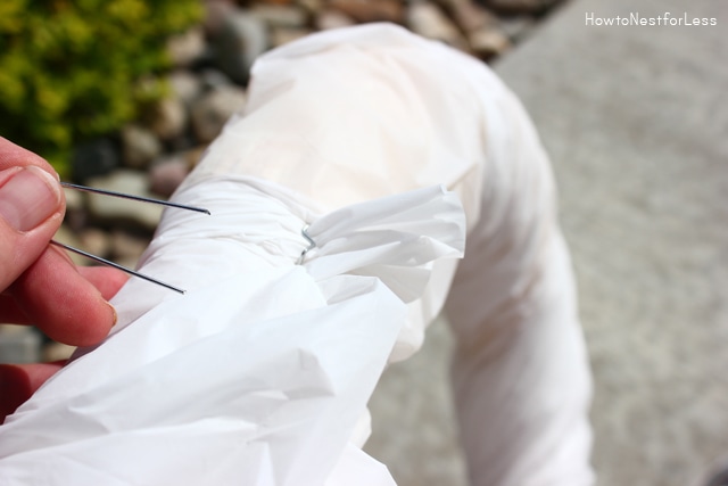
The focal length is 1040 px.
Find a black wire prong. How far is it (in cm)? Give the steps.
Pixel: (133, 197)
Opposite edges: (60, 183), (209, 212)
Size in the image = sqrt((209 - 60)^2 + (212 - 183)^2) = 152 px
Real size: about 3.4 cm
Depth = focal length * real size / size in the image = 1040 * 3.4 / 152 = 23.3 cm
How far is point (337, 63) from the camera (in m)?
0.265
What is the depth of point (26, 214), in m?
0.221
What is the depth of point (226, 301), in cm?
22.2
